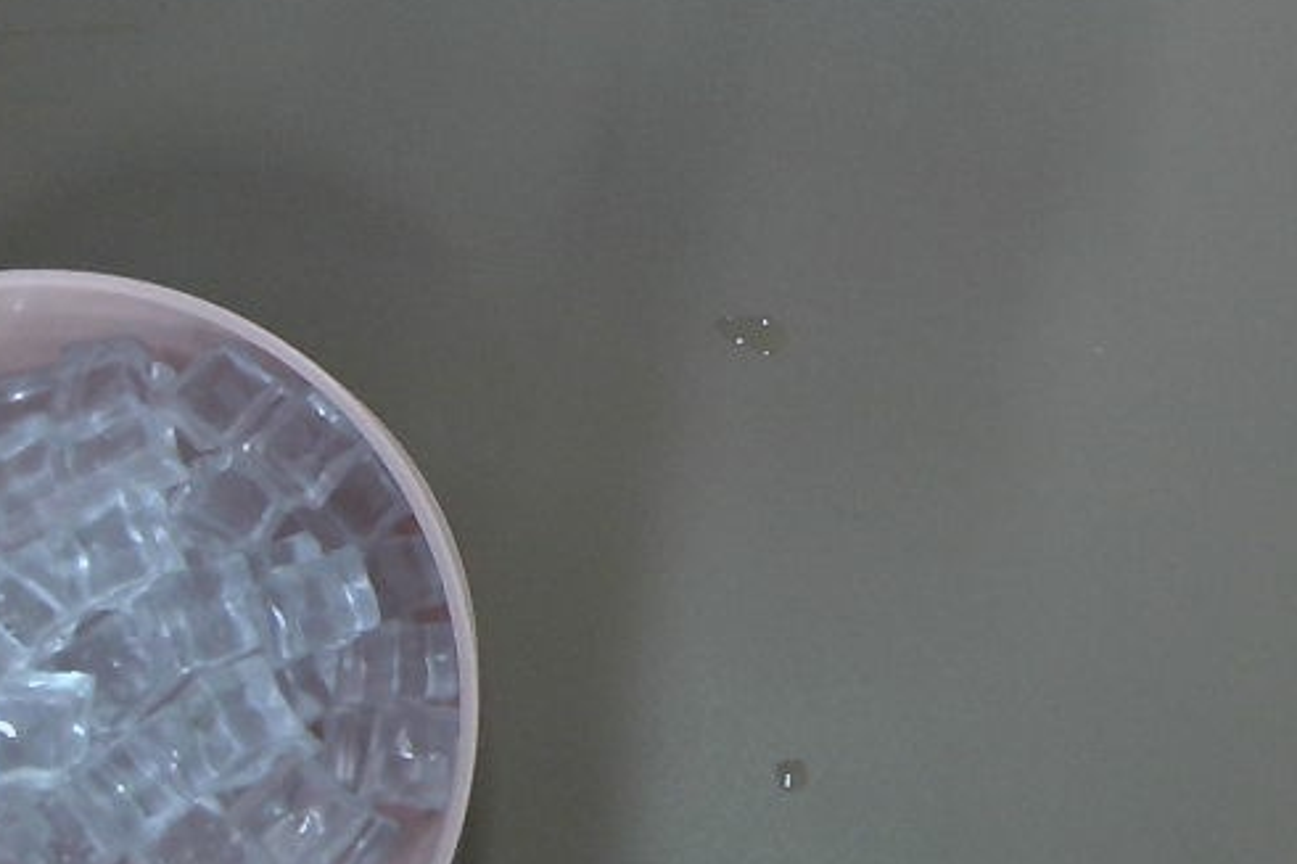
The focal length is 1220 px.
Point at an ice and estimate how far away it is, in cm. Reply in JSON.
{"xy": [27, 738], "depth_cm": 29.5}
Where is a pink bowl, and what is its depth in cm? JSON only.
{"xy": [27, 315], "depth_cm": 29.8}
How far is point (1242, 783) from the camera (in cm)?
37.7
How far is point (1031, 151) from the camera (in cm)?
39.0
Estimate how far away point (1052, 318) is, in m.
0.386
